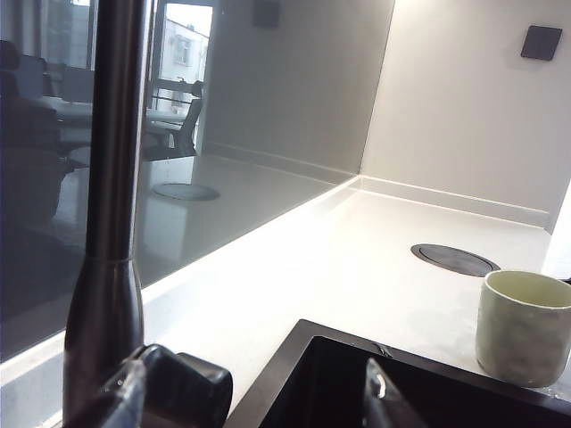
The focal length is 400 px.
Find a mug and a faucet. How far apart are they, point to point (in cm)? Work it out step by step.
Mug: at (524, 314), depth ~ 39.5 cm
Faucet: at (179, 388), depth ~ 17.7 cm
Difference in the image plane ~ 27.4 cm
Depth difference = 39.5 - 17.7 = 21.8 cm
Straight-line distance = sqrt(difference in the image plane**2 + depth difference**2) = sqrt(27.4**2 + 21.8**2) = 35.0 cm
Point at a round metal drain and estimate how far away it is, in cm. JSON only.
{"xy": [447, 258], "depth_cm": 79.1}
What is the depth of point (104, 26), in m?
0.18
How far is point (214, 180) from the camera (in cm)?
48.4
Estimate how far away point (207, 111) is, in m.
0.44
